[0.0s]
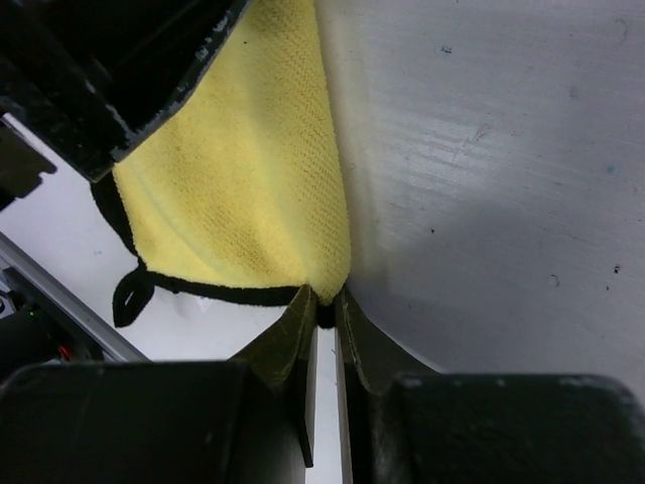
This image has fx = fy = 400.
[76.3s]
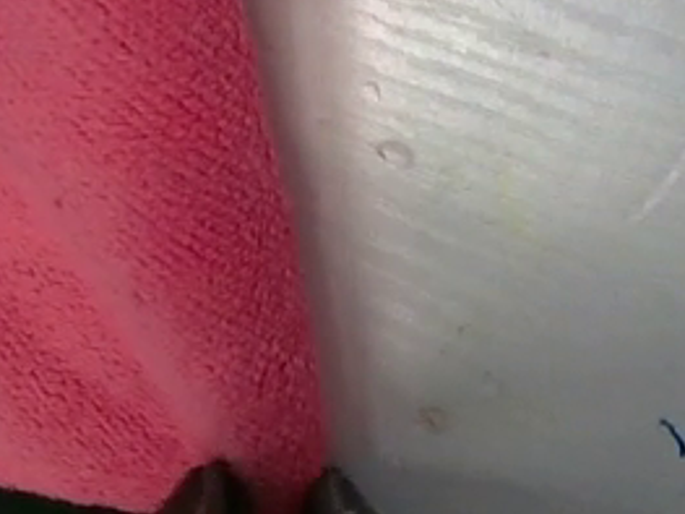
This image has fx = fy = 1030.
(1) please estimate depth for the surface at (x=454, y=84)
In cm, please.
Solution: about 11.9 cm
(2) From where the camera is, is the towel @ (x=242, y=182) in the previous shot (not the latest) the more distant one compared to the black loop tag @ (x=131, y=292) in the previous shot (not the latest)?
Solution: no
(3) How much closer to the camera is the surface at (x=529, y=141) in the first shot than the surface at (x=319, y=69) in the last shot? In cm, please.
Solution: 3.3 cm
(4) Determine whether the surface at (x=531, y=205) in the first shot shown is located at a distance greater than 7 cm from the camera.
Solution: yes
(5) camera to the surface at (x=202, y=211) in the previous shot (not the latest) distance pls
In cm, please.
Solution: about 15.6 cm
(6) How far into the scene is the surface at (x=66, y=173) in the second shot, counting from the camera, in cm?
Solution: about 13.1 cm
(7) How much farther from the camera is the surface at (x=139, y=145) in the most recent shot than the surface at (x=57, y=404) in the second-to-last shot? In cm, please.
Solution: 9.2 cm
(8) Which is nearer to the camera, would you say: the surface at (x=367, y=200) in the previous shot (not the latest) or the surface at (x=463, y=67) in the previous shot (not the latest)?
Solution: the surface at (x=463, y=67) in the previous shot (not the latest)
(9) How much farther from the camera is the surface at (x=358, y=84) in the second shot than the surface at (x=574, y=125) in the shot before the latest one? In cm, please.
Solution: 3.8 cm
